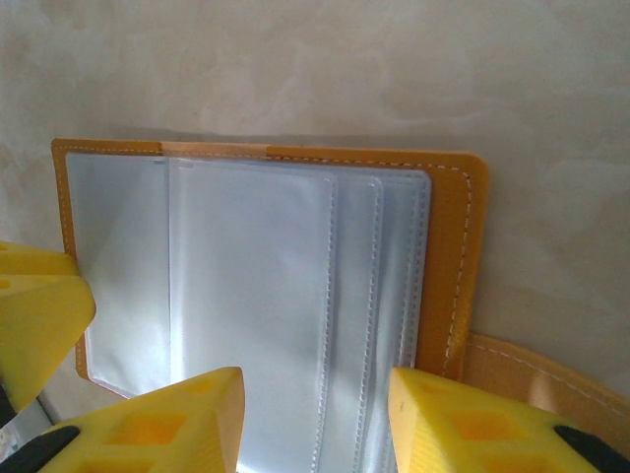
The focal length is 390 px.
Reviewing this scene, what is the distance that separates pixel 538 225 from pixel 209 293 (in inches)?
3.56

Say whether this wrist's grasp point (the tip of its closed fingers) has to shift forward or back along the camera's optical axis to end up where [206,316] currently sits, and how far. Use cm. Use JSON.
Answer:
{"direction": "forward", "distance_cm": 2.8}

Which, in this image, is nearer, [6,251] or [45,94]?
[6,251]

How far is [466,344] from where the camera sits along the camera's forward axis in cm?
8.9

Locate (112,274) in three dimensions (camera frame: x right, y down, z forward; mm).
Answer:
(-76, 13, 144)

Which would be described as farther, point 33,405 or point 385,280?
point 33,405

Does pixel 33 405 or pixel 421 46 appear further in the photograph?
pixel 33 405

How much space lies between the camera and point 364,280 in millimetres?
92

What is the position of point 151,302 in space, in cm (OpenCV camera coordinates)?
(-5.7, 2.1, 13.4)

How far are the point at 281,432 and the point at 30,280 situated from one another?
89 millimetres

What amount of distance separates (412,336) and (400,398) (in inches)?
0.59

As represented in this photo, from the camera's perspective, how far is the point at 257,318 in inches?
4.36

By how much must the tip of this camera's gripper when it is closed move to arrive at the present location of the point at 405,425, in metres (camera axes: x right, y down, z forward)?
(0.018, 0.003, -0.014)

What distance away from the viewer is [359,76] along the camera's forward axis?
3.78 inches

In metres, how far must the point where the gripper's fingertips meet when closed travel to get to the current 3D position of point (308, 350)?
0.012

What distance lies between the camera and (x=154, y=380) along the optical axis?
0.141m

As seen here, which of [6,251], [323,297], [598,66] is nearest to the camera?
[598,66]

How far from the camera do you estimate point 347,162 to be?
95 millimetres

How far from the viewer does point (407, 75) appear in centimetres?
9.0

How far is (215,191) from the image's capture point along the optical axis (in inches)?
4.43

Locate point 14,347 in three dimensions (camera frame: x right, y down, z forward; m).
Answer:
(-0.083, 0.029, 0.105)

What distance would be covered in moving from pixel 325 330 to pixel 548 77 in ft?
0.245

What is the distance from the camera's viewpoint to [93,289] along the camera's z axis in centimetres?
15.4

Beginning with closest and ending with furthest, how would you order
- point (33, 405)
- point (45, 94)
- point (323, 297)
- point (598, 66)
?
point (598, 66) → point (323, 297) → point (45, 94) → point (33, 405)

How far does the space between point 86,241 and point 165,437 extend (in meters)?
0.110

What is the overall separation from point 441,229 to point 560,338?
0.111 ft

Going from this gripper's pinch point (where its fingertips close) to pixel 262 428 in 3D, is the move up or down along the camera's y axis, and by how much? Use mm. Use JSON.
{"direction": "down", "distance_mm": 21}
